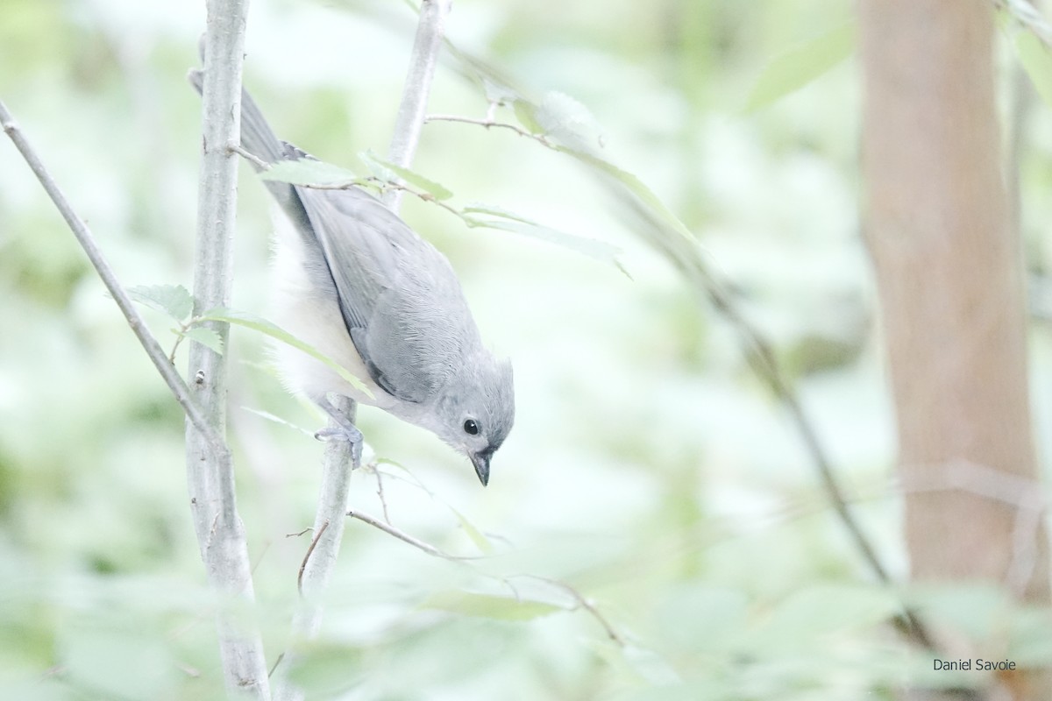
est. length of the blurred leaf at (x=282, y=338) ... 5.1 centimeters
the blurred leaf at (x=282, y=338) z distance from camera ... 42.4 centimeters
